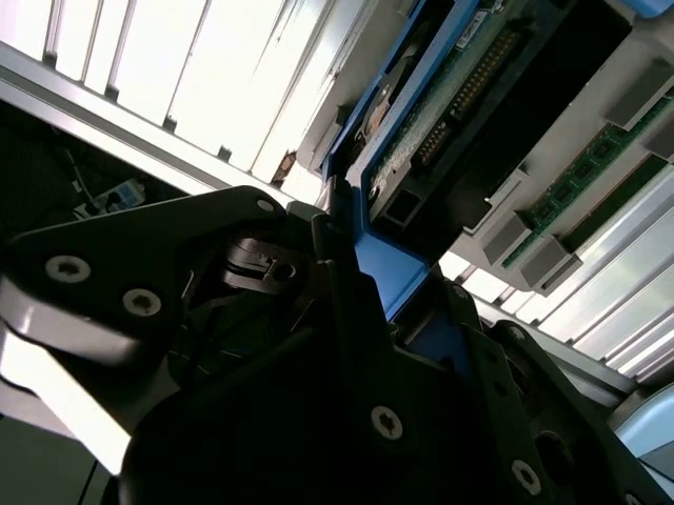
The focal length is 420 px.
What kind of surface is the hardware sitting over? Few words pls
Light slatted metal surface
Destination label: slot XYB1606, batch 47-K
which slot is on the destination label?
The destination slot is XYB1606.
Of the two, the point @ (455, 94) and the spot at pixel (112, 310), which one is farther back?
the point @ (455, 94)
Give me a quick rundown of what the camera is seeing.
Black gripper parts with silver screws fill the lower part of the view. Beyond them are a blue frame holding electronic parts and a pale fixture with a green circuit board strip, over a bright slatted metal surface. The left side is mostly dark, with a small pale object and a cable visible.
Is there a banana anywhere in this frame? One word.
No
